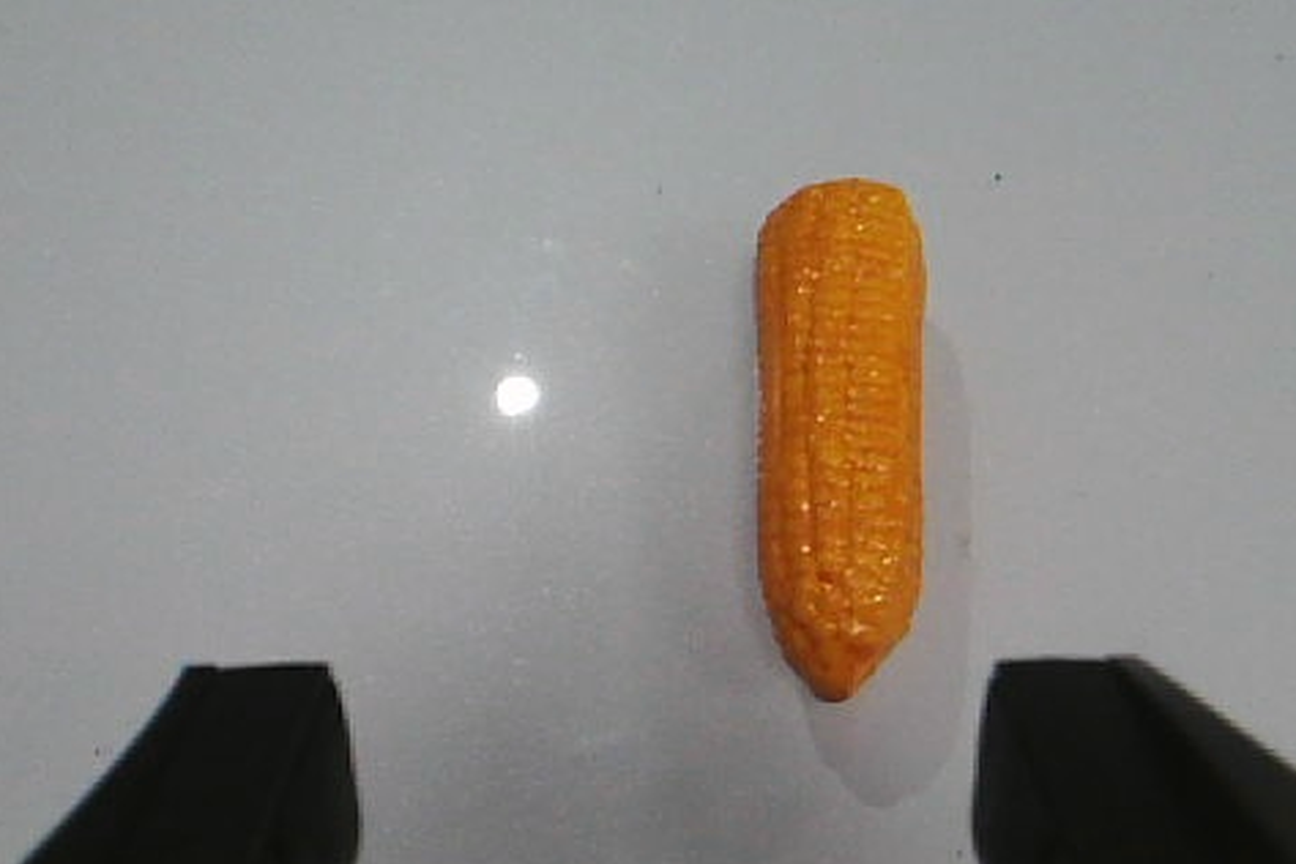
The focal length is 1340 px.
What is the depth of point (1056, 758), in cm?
9.9
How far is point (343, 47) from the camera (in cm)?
45.6
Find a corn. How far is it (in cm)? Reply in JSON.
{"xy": [843, 263], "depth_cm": 33.2}
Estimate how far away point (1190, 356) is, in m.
0.358
